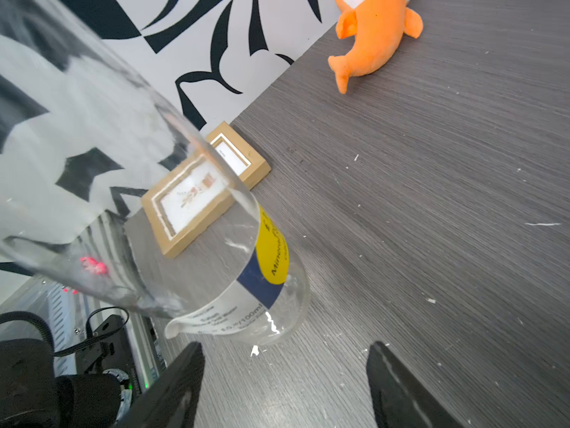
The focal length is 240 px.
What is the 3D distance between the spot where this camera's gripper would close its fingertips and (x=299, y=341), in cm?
15.6

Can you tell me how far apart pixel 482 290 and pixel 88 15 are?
538mm

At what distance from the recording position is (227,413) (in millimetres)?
231

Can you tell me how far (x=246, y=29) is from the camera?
1.410 ft

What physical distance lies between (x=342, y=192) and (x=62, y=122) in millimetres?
255

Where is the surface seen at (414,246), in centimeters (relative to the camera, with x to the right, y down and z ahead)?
(13.0, 3.0, 23.6)

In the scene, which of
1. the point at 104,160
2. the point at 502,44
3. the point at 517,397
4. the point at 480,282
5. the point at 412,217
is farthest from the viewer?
the point at 502,44

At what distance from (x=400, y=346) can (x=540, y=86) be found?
308mm

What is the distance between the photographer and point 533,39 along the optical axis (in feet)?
0.964

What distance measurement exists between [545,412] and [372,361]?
17.9cm

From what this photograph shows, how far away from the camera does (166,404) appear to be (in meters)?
0.067

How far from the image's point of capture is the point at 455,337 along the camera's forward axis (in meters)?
0.194

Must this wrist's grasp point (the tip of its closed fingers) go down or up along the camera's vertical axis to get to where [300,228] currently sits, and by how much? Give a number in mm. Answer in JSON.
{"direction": "up", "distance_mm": 35}

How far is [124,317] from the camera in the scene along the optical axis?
0.319 metres

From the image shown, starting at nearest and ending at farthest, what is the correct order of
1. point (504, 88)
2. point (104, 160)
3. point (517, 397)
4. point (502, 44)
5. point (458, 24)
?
1. point (104, 160)
2. point (517, 397)
3. point (504, 88)
4. point (502, 44)
5. point (458, 24)

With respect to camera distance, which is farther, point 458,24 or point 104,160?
point 458,24

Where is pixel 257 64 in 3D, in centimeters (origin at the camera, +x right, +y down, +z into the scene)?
(-5.4, -27.3, 47.2)

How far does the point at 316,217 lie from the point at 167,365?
0.772 feet

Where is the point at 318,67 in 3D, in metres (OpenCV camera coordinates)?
(0.060, -0.243, 0.426)

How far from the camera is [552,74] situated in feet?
0.870

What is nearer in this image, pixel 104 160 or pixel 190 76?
pixel 104 160

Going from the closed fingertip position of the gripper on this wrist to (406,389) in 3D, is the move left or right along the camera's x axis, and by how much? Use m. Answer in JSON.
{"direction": "right", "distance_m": 0.032}

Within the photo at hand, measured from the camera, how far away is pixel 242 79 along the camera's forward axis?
0.472 meters

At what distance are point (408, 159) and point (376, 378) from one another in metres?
0.254

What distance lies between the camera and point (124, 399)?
26.2cm

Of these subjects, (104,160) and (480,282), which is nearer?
(104,160)

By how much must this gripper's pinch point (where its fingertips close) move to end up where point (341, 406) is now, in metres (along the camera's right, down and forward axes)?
(0.046, 0.101, 0.107)
